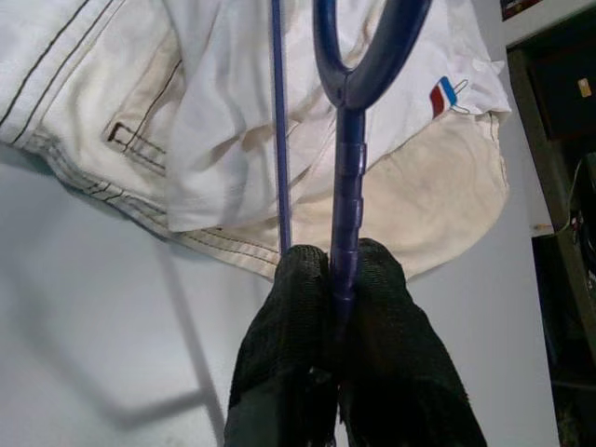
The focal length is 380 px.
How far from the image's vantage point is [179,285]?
6.71 inches

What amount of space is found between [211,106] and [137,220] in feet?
0.189

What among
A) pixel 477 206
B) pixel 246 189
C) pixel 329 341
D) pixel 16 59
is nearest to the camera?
pixel 329 341

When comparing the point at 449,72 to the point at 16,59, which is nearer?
the point at 16,59

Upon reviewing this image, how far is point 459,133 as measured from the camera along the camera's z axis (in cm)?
37.5

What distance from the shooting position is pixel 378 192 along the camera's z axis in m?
0.271

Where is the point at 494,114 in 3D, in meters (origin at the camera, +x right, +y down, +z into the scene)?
(0.224, -0.120, 0.429)

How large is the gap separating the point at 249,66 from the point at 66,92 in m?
0.070

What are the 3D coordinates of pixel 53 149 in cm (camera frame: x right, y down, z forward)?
(-8.9, -2.5, 13.6)

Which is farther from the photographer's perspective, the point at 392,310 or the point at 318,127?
the point at 318,127

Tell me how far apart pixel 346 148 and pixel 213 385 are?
0.147 m

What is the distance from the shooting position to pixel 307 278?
0.243 ft

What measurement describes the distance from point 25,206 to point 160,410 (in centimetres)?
9.6

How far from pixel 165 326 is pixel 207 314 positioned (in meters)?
0.021

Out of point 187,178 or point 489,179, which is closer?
point 187,178

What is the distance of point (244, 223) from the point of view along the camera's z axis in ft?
0.589

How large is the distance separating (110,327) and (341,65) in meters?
0.135

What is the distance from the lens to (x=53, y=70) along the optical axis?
128 mm

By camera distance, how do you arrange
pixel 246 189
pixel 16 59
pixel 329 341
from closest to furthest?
pixel 329 341 < pixel 16 59 < pixel 246 189

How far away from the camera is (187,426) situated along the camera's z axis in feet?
0.533

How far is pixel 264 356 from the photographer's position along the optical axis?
0.204 ft

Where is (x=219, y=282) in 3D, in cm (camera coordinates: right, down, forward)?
(-3.9, 3.1, 18.5)

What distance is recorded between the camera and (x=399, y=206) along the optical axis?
0.928 ft
